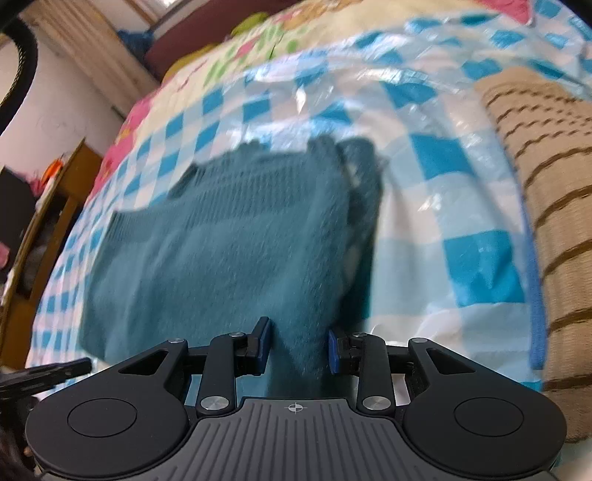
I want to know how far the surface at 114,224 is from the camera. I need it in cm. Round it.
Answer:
37 centimetres
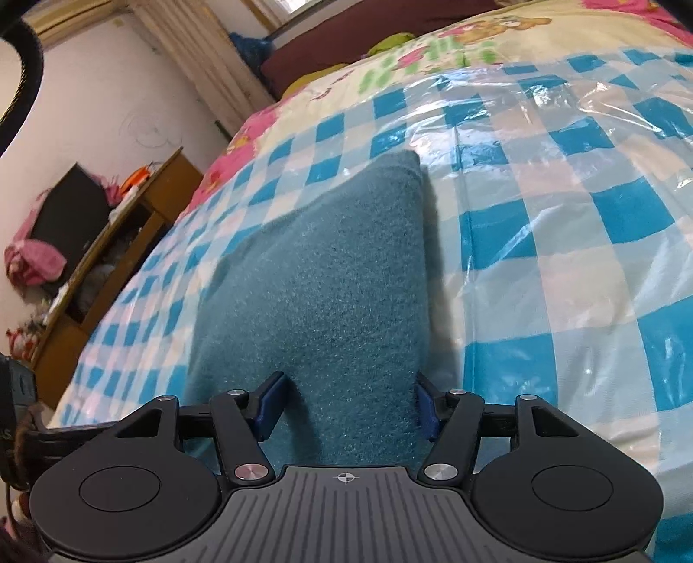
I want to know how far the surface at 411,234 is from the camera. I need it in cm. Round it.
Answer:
21 centimetres
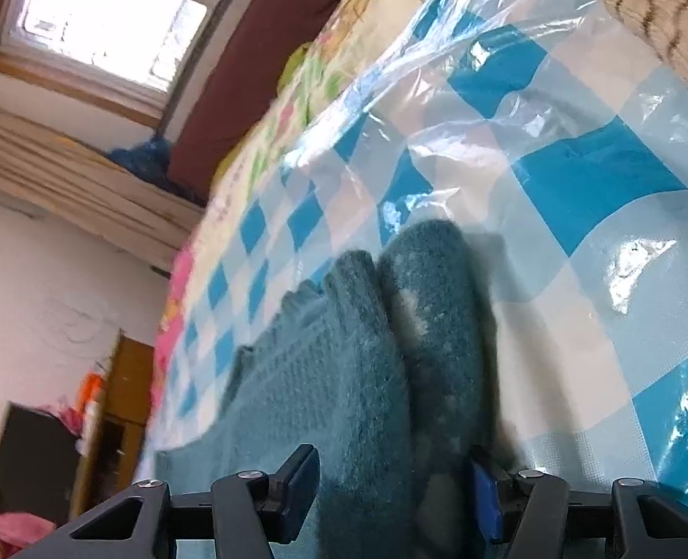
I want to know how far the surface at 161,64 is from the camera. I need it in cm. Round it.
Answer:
226 centimetres
